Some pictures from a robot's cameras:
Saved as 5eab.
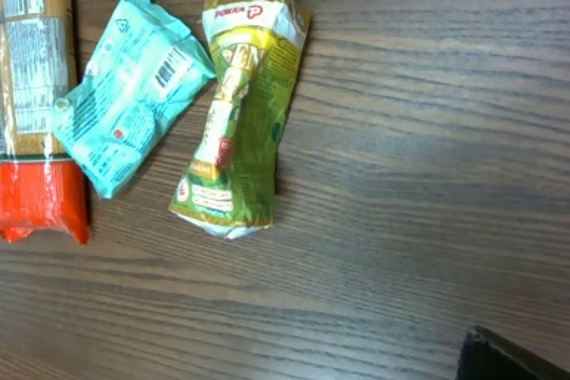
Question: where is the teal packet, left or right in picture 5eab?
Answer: left

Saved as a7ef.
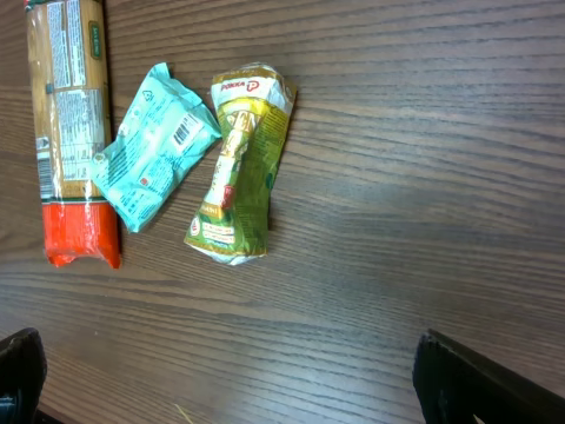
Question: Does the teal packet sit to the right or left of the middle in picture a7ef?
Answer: left

